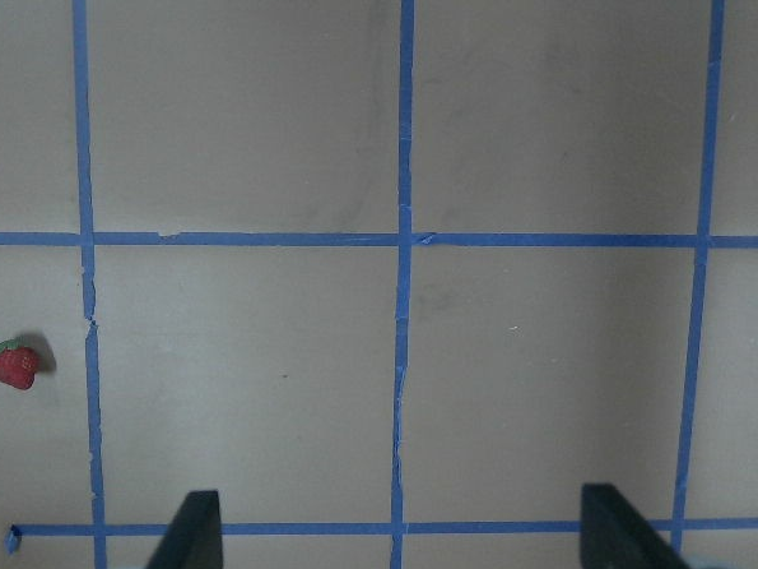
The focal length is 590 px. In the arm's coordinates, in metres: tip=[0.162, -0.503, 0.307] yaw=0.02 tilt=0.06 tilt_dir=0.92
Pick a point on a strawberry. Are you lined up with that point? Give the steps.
Strawberry: at (14, 362)
Where the gripper would land: (358, 338)
Error right in the image ≈ -0.253 m
Error up in the image ≈ -0.008 m
Image right, in the arm's axes = (cos(yaw), sin(yaw)) = (cos(0.02), sin(0.02)) = (1.000, 0.020)
Image up, in the arm's axes = (-sin(yaw), cos(yaw)) = (-0.020, 1.000)
Move = error right × image right + error up × image up = -0.253 × (1.000, 0.020) + (-0.008) × (-0.020, 1.000) = (-0.253, -0.013) m
New position = tip + move = (0.162, -0.503) + (-0.253, -0.013) = (-0.091, -0.516) m
Distance to move = √((-0.253)² + (-0.013)²) = 0.253 m
Lined up (within 0.02 m)? 0.253 ≥ 0.02, so no
